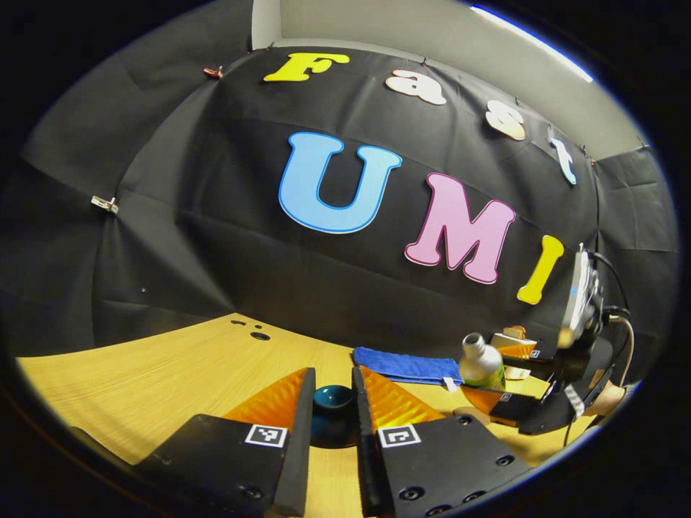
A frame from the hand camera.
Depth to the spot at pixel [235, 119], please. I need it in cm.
55.5 centimetres
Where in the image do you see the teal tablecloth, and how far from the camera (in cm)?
No teal tablecloth in view, so I can't say.
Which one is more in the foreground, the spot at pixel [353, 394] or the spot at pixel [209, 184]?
The spot at pixel [353, 394]
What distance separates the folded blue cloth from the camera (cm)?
53.1 centimetres
